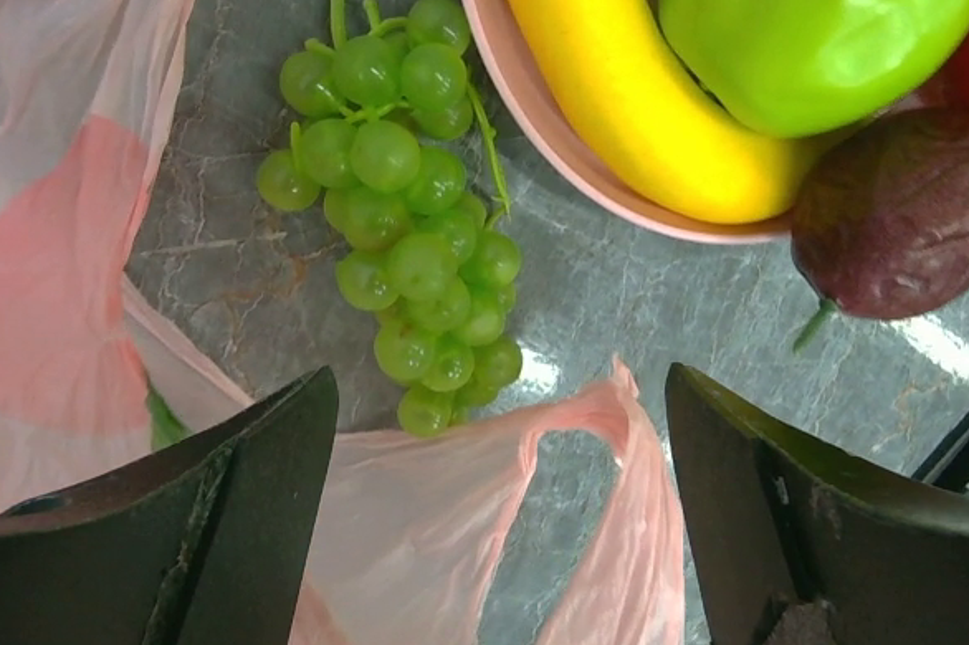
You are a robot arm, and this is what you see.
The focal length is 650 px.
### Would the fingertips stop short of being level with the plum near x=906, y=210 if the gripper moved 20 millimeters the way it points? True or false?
True.

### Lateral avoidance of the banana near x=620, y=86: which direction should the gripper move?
Left.

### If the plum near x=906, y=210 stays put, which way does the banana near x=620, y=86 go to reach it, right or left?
Right.

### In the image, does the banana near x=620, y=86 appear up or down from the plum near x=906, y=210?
Up.

